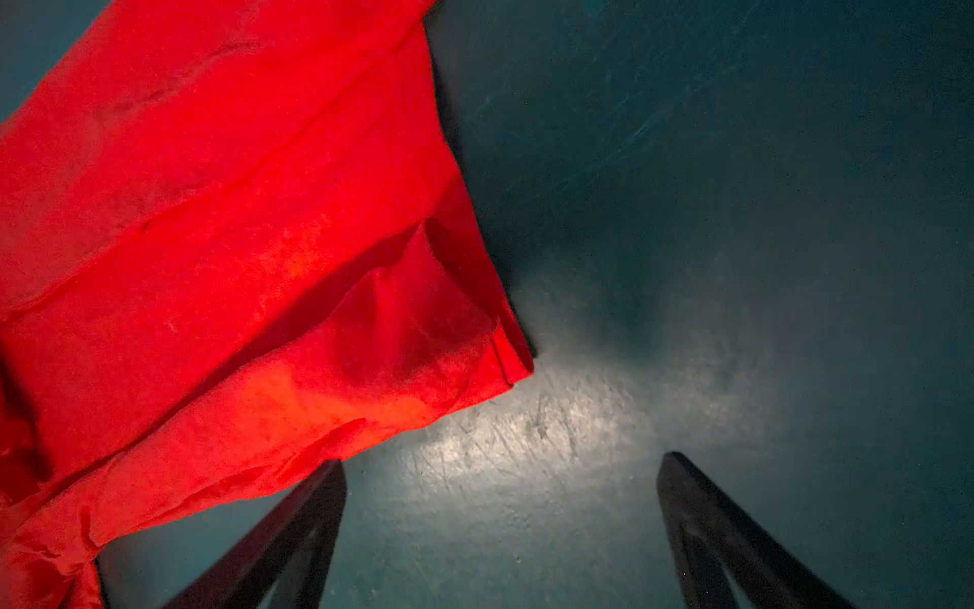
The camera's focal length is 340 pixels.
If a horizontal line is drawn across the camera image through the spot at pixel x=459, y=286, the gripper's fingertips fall below it.
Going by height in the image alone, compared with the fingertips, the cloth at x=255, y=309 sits higher.
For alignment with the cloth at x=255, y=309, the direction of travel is left.
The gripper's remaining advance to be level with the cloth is 0.096 metres.
